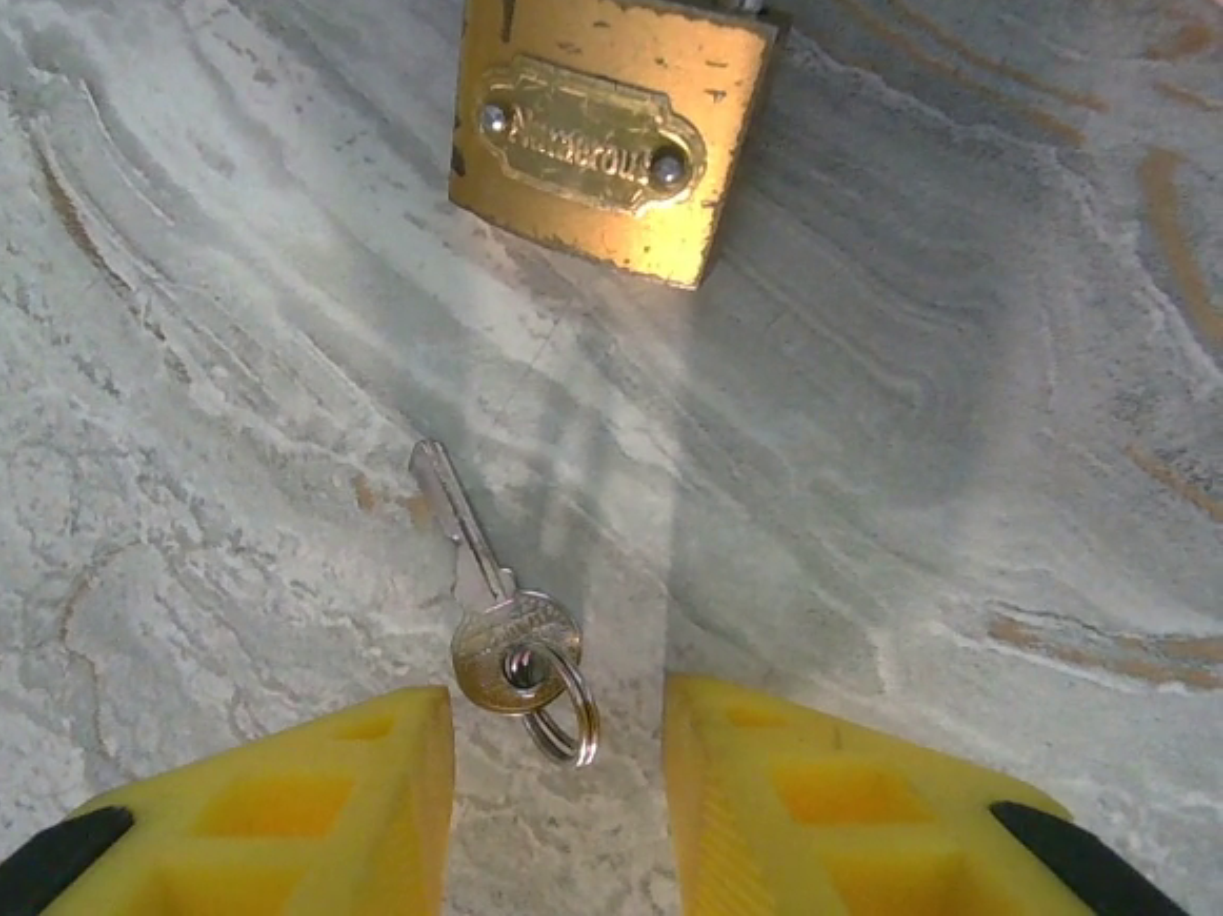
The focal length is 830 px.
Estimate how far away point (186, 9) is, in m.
0.106
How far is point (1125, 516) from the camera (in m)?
0.083
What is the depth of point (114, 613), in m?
0.114
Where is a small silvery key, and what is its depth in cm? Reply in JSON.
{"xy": [489, 590], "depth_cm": 10.0}
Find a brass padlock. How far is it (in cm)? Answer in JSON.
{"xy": [613, 140], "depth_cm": 7.6}
